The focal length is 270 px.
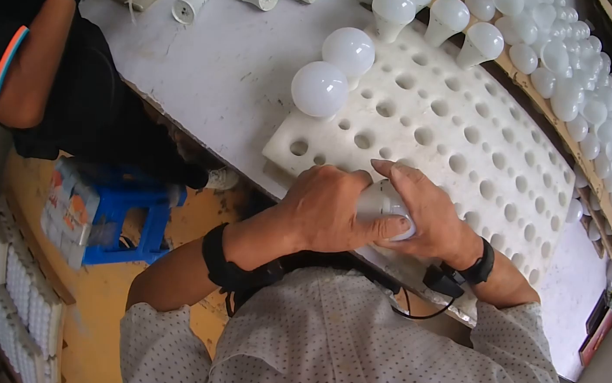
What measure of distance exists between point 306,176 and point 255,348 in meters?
0.173

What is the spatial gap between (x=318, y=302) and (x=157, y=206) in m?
0.863

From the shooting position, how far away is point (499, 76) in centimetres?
38.7

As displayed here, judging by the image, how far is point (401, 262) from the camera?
404 mm

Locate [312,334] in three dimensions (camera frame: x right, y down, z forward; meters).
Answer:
(0.003, 0.144, 0.244)

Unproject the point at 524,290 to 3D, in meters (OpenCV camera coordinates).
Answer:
(0.310, 0.144, 0.270)

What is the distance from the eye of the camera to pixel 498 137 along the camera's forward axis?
0.368m

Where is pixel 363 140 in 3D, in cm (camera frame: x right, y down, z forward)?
(8.6, -7.8, 39.3)

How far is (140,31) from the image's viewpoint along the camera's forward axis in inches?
17.25

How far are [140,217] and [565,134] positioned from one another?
1.554m

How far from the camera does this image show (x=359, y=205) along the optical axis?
0.255 m

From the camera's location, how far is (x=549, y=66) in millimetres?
314

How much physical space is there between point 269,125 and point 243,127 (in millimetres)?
43

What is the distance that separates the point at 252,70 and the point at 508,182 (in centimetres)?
49.2

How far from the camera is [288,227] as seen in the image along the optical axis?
244 mm

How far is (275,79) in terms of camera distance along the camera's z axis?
17.17 inches

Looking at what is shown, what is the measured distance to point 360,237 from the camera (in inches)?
9.09

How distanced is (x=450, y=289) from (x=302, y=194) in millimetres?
251
